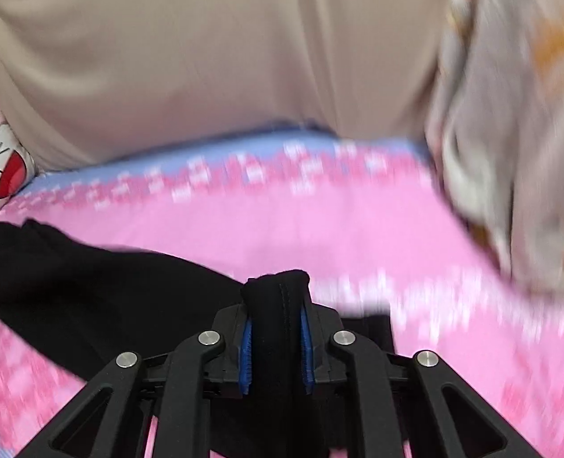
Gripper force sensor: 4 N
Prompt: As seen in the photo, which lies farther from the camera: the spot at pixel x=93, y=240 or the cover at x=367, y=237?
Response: the spot at pixel x=93, y=240

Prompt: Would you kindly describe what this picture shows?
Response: A black two-fingered gripper is holding a piece of black fabric over a pink patterned sheet, with beige fabric behind it and a light patterned fabric at the right.

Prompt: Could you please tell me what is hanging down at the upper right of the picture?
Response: A light-coloured patterned fabric

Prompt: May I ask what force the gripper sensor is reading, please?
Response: 4 N

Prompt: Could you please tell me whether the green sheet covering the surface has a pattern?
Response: The sheet is mainly pink rather than green, and it does have a pattern.

